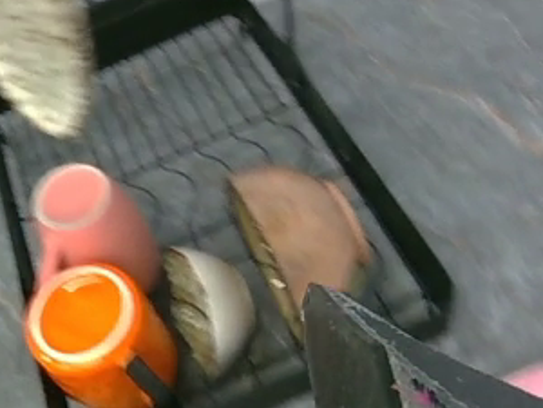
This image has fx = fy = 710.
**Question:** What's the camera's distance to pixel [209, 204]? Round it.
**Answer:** 0.62 m

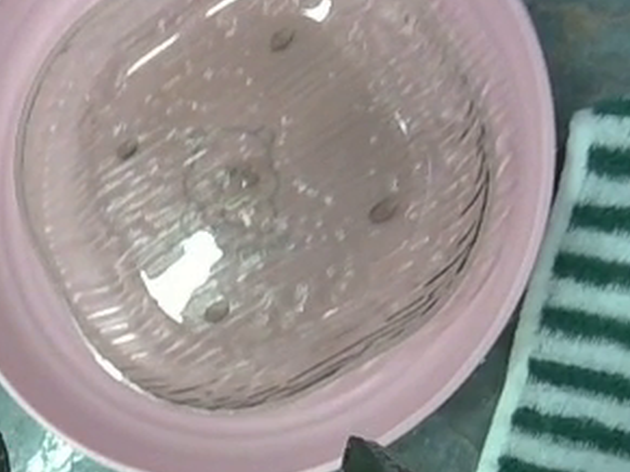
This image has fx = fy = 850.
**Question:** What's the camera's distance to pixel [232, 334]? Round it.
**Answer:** 0.28 m

